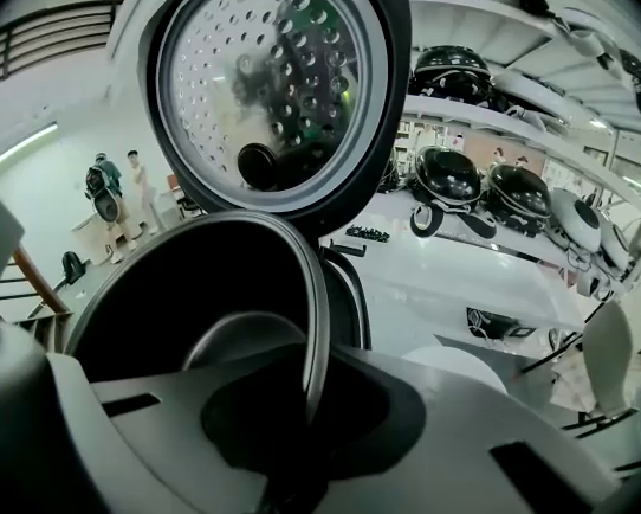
In this picture, how far from the camera is the spot at pixel <484, 255> in mm? Number only.
=> 1034
depth of the spot at pixel <172, 148>
Report lengths in mm. Number only.
=> 159
If you measured from the camera, would the spot at pixel <419, 159> or the spot at pixel <353, 120> be closer?
=> spot at pixel <353, 120>
Which object, the spot at pixel <388, 175> or the spot at pixel <186, 173>, has more distance to the camera?
=> spot at pixel <388, 175>
What depth does the camera see the spot at pixel <309, 186> at in mm? Number only.
=> 157
